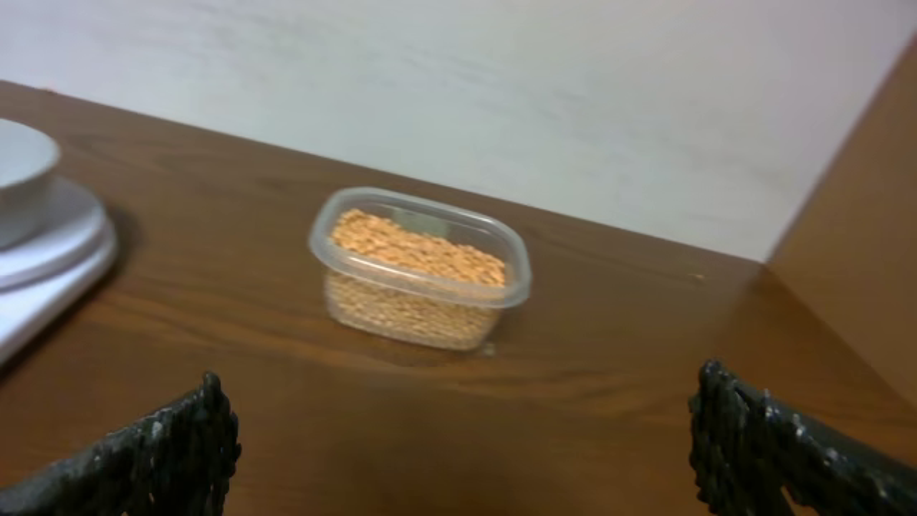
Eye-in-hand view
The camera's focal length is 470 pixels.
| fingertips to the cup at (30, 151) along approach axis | 8.6 in |
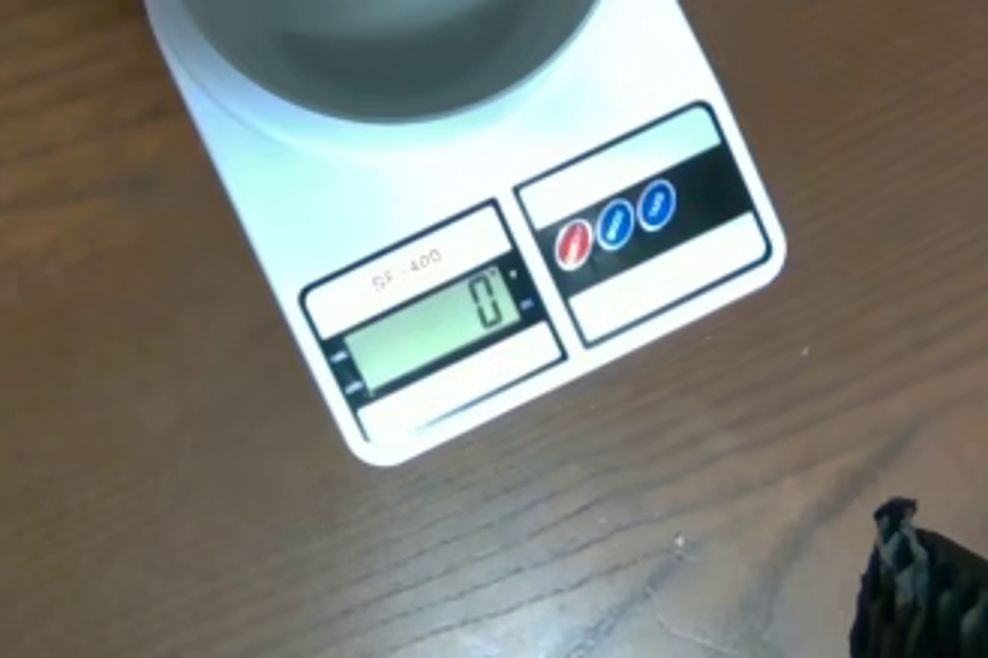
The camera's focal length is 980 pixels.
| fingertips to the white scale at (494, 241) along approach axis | 7.8 in |
